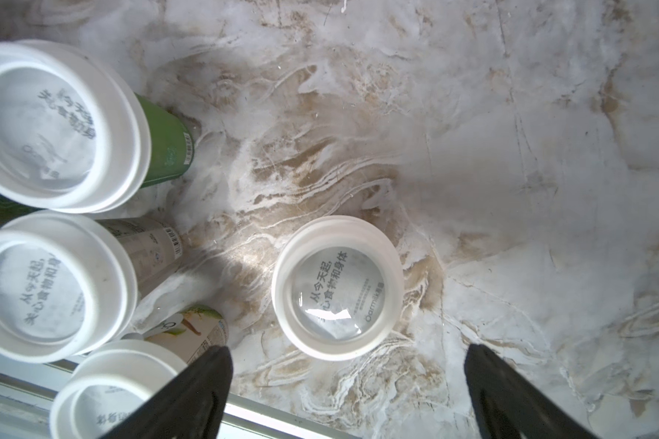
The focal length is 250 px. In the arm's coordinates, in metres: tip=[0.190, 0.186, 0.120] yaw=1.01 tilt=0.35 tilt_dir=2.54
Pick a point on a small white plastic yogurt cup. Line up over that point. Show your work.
Small white plastic yogurt cup: at (338, 278)
Spot straight below the gripper: (350, 312)
Gap right in the image ~ -0.006 m
Gap up in the image ~ 0.017 m
Image right, in the arm's axes = (cos(yaw), sin(yaw)) = (cos(1.01), sin(1.01)) = (0.532, 0.847)
Image up, in the arm's axes = (-sin(yaw), cos(yaw)) = (-0.847, 0.532)
Move = gap right * image right + gap up * image up = -0.006 * (0.532, 0.847) + 0.017 * (-0.847, 0.532) = (-0.018, 0.004) m
Target = tip + move = (0.190, 0.186) + (-0.018, 0.004) = (0.172, 0.190) m
Distance to move = sqrt((-0.018)**2 + 0.004**2) = 0.018 m
Lined up before the move (within 0.02 m)? 0.018 < 0.02, so yes
